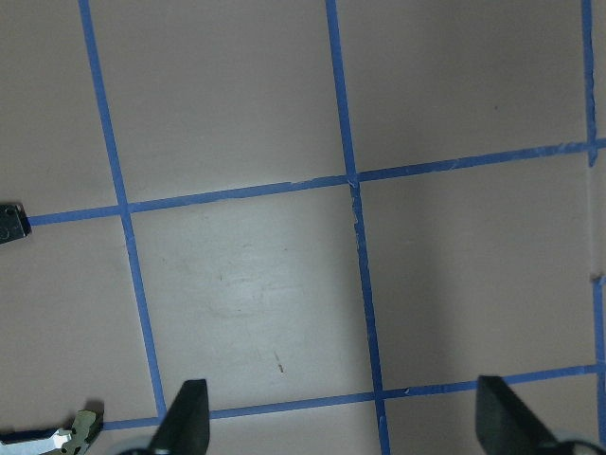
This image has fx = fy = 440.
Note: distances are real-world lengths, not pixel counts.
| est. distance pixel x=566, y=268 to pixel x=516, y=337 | 9 centimeters |
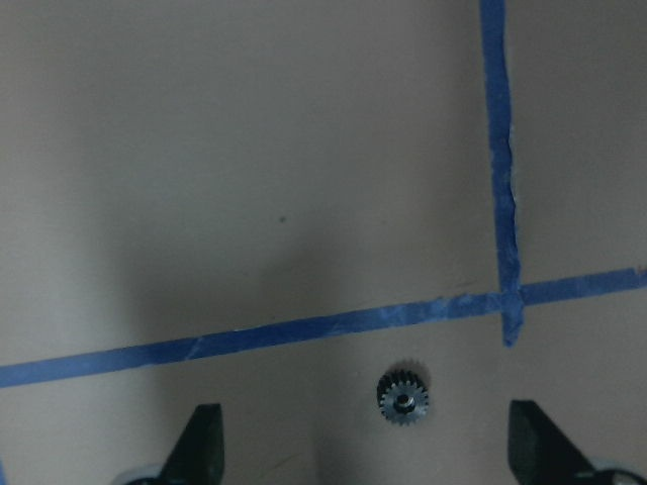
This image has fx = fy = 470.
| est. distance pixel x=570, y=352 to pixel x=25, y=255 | 24 centimeters |
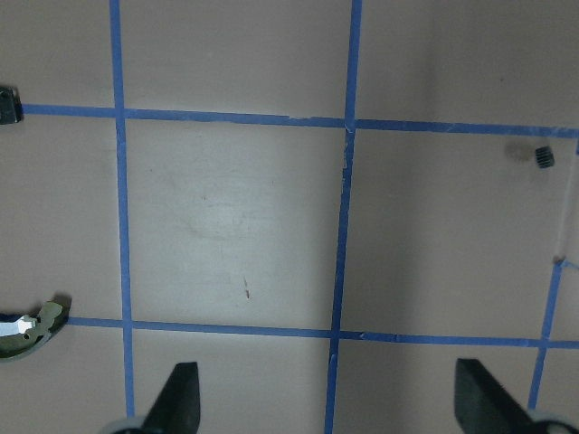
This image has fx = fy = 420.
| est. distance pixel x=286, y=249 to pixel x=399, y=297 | 14 centimeters |
